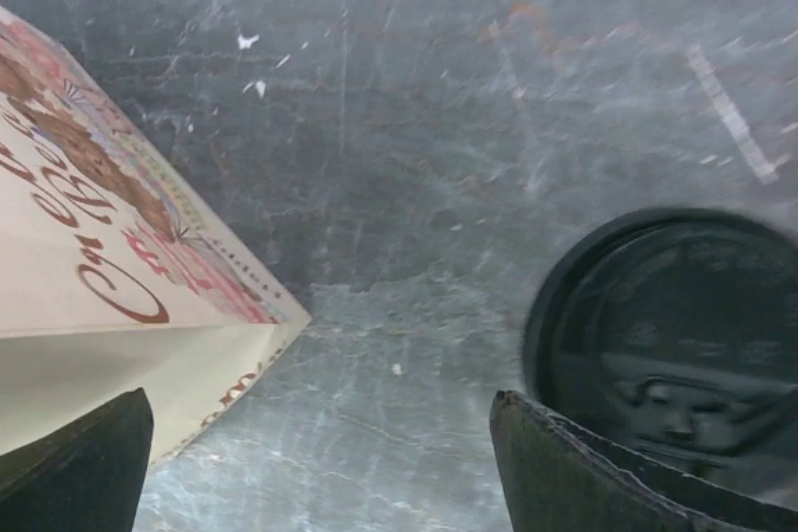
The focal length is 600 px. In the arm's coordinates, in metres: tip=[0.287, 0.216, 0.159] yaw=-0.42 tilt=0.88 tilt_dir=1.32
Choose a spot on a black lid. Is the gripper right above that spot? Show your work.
Black lid: at (686, 354)
Where the gripper would land: (385, 360)
Error right in the image ≈ 0.097 m
Error up in the image ≈ 0.011 m
Image right, in the arm's axes = (cos(yaw), sin(yaw)) = (cos(-0.42), sin(-0.42)) = (0.913, -0.408)
Image up, in the arm's axes = (-sin(yaw), cos(yaw)) = (0.408, 0.913)
Move = error right × image right + error up × image up = 0.097 × (0.913, -0.408) + 0.011 × (0.408, 0.913) = (0.093, -0.030) m
Goal = tip + move = (0.287, 0.216) + (0.093, -0.030) = (0.380, 0.186) m
Distance to move = √(0.093² + (-0.030)²) = 0.098 m
Lined up (within 0.02 m)? 0.098 ≥ 0.02, so no
